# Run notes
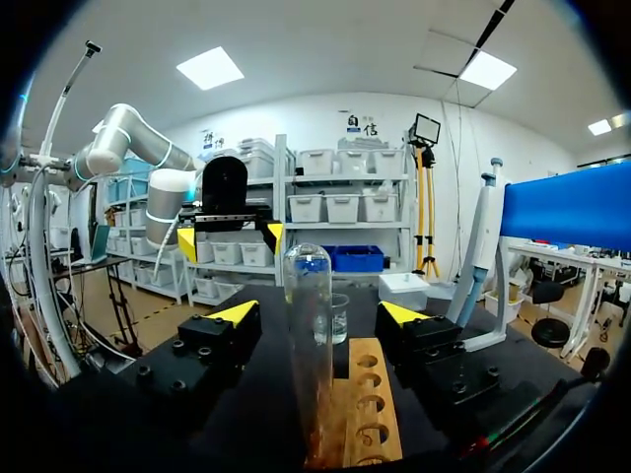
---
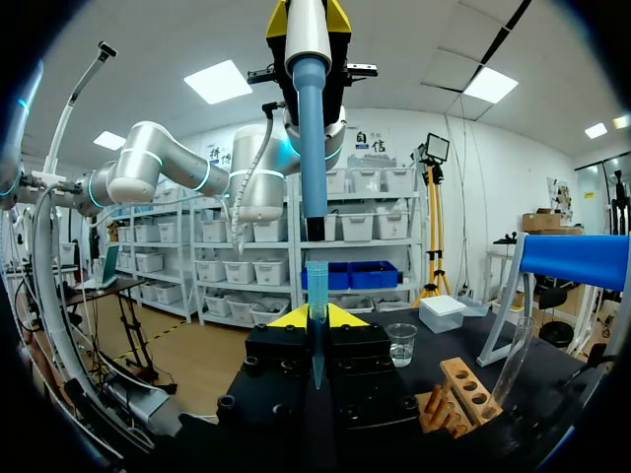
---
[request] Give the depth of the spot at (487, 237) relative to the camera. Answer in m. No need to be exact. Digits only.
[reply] 2.1
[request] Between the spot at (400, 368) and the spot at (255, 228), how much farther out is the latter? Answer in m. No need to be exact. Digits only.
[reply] 1.6
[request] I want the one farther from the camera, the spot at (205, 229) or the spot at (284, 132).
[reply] spot at (284, 132)
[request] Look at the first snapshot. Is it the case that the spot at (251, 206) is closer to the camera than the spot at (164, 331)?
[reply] Yes.
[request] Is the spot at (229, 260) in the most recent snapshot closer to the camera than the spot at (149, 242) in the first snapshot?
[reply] No.
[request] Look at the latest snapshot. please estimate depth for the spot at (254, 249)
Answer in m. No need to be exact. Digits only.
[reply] 2.4
